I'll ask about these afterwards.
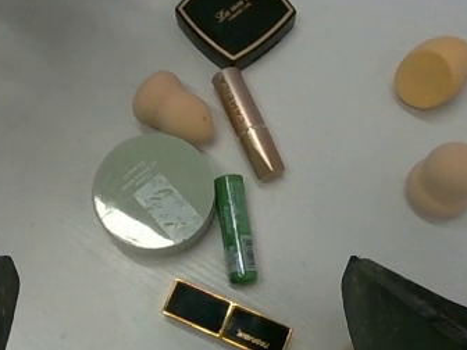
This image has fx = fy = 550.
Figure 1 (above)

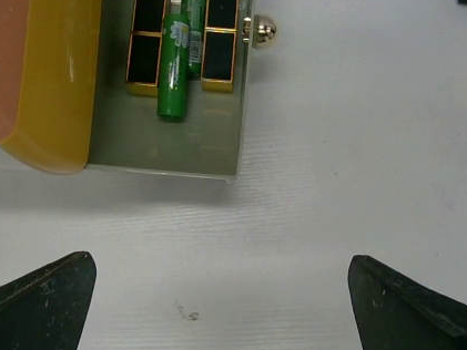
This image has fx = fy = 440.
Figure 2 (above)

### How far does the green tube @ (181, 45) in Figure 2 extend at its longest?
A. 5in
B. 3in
B

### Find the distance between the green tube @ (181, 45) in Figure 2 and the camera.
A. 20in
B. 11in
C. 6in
B

